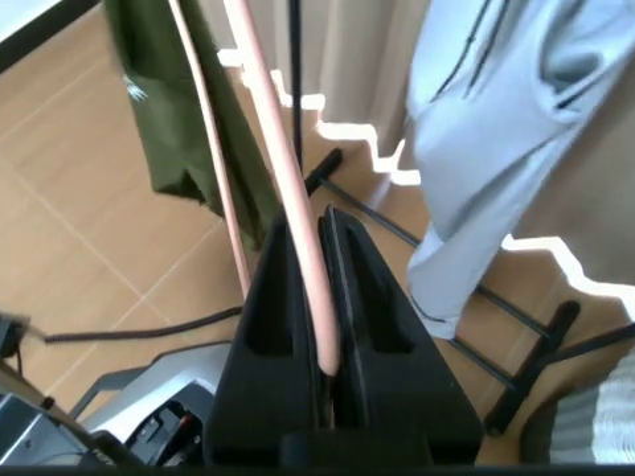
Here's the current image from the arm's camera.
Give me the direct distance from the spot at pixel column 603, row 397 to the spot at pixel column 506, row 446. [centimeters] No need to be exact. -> The distance is about 31 cm.
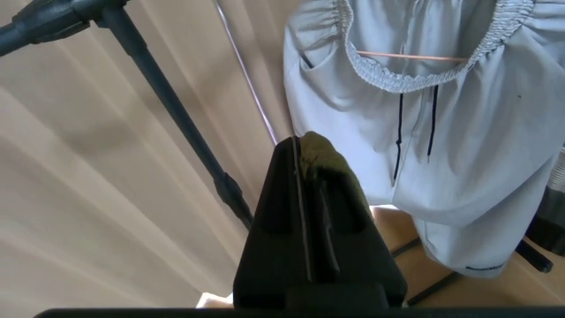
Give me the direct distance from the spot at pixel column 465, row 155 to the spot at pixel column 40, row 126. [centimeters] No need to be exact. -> The distance is about 70 cm.
